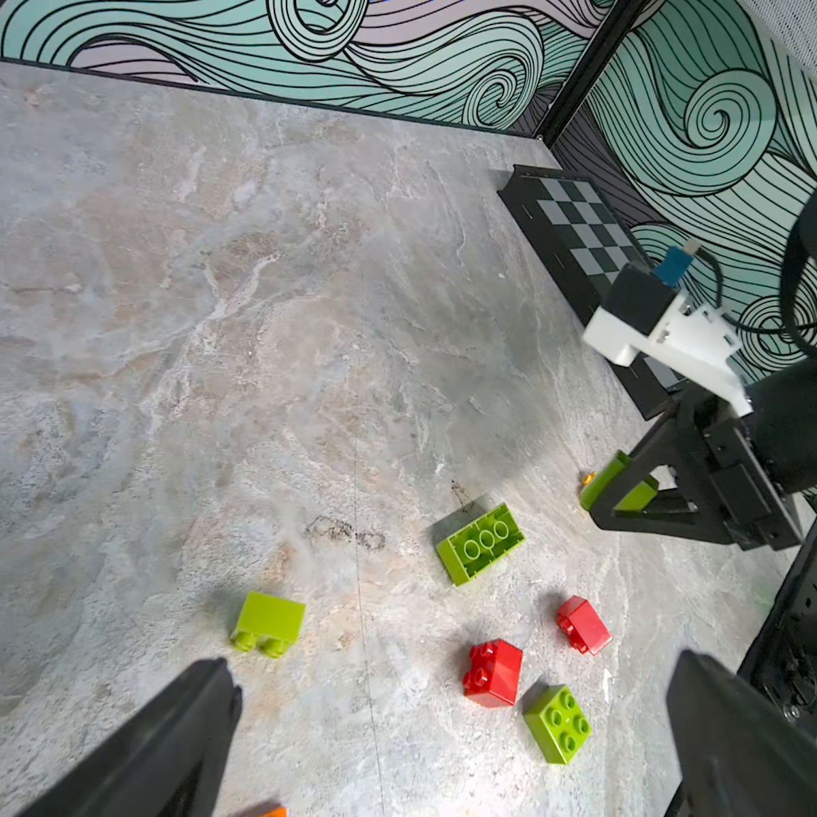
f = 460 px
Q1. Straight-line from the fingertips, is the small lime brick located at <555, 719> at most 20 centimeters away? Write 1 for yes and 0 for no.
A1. 0

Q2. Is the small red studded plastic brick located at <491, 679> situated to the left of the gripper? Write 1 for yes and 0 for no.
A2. 0

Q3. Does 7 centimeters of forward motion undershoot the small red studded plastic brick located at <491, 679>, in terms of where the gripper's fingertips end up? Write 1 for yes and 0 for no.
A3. 1

